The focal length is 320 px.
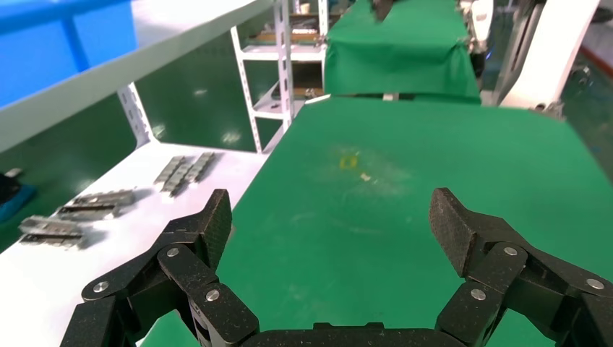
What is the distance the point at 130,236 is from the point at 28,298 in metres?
0.18

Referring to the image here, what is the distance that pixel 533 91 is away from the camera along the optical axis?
1.73 metres

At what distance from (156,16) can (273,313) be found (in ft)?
1.38

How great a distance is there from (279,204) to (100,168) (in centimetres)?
233.4

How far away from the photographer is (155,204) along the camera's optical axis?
731 millimetres

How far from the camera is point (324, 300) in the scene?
0.39 metres

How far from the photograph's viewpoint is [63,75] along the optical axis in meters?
0.24

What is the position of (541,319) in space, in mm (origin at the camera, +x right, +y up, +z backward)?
(75, -45, -100)

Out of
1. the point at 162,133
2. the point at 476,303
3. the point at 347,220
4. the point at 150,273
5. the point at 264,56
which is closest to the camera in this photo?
the point at 476,303

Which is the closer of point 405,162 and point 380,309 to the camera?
point 380,309

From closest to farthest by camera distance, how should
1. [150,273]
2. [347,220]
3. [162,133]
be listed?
[150,273]
[347,220]
[162,133]

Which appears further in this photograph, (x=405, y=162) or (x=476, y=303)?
(x=405, y=162)

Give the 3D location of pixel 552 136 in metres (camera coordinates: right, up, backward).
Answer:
(0.518, 0.085, -0.658)

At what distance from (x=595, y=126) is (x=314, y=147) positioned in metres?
2.81

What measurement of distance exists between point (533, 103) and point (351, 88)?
1111 millimetres

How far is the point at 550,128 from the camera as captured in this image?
68.5 centimetres

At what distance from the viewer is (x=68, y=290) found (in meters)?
0.56

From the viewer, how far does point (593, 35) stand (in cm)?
335.1

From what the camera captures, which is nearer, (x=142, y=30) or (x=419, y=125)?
(x=142, y=30)

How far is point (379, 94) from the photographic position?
146.5 centimetres

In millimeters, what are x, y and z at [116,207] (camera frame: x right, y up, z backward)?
(-434, -69, -709)

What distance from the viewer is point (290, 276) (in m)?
0.42

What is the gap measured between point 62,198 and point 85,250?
185.6 centimetres
